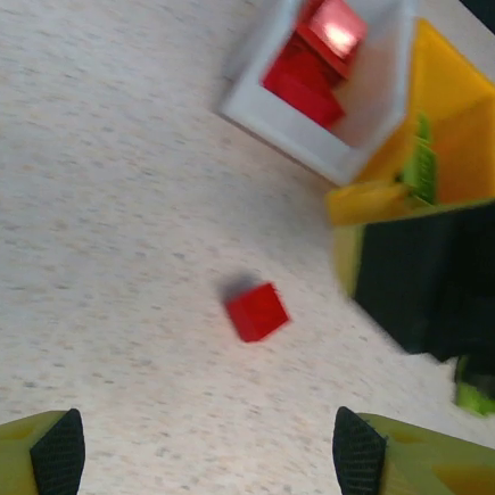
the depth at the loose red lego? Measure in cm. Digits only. 29.7
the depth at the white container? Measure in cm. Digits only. 31.2
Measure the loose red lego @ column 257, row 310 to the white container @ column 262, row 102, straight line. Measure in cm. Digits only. 14.6
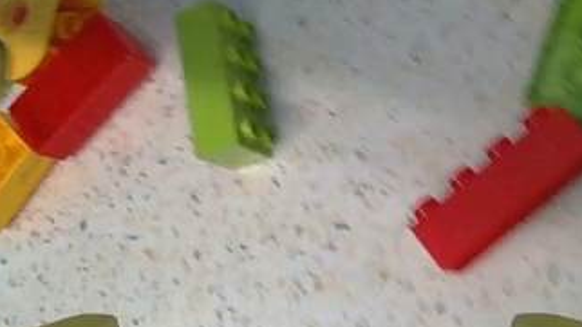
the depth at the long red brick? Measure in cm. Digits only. 22.8
